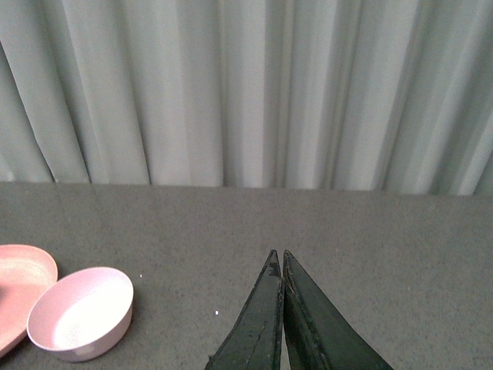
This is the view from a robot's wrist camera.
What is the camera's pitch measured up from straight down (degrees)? 60°
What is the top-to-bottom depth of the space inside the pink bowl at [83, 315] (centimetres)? 4 centimetres
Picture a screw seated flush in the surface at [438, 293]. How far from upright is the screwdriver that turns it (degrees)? 0°
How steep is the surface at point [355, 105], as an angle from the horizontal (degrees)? 89°
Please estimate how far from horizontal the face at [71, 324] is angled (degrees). 5°
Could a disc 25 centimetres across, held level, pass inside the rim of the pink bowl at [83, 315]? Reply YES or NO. NO
